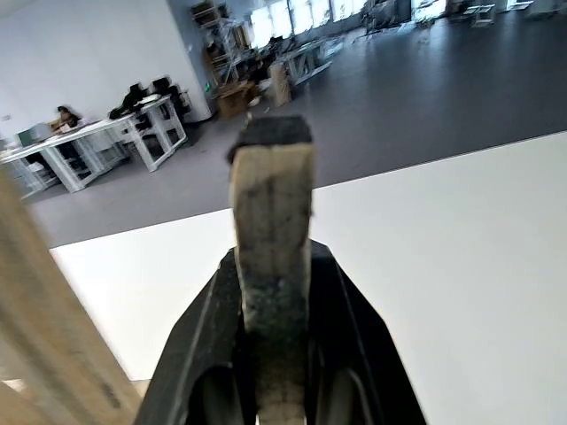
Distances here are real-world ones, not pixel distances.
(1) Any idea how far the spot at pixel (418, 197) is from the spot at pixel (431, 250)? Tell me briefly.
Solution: Approximately 107 mm.
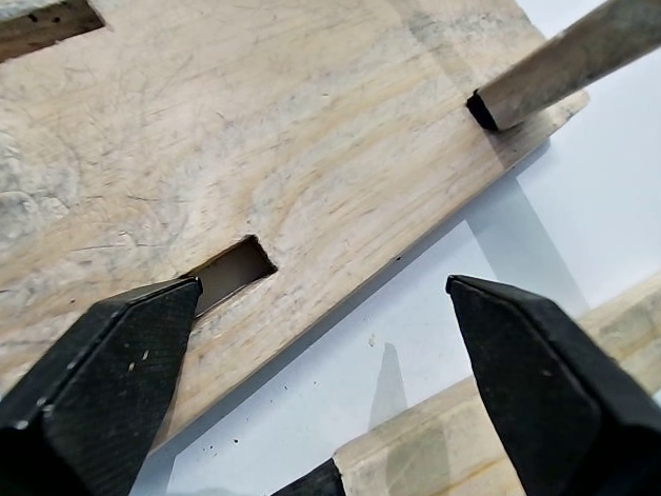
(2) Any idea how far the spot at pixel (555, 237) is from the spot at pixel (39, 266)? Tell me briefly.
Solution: Approximately 213 mm.
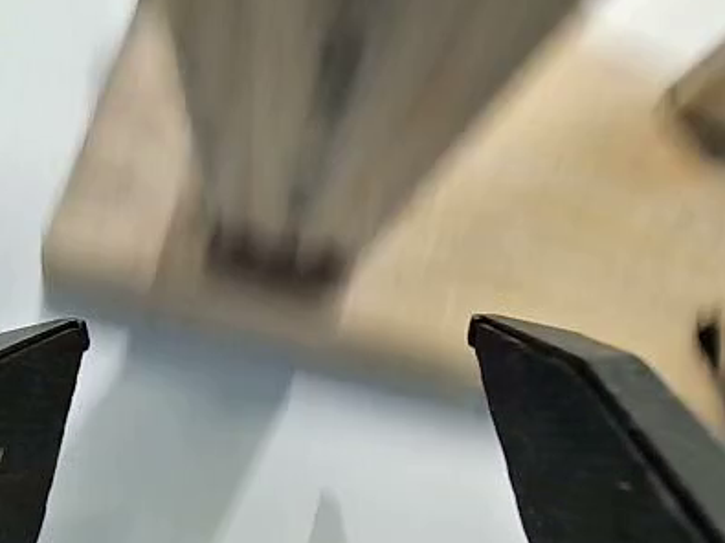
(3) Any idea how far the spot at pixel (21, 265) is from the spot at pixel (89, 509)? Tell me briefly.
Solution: Approximately 58 mm.
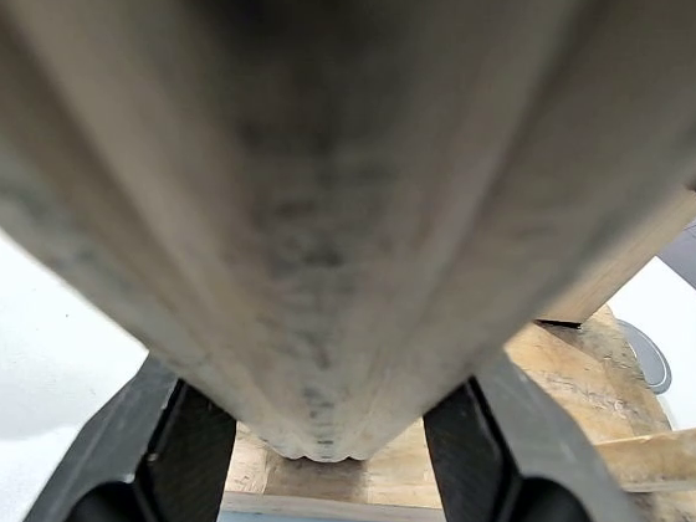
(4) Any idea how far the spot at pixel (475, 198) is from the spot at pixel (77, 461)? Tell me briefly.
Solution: Approximately 67 mm.
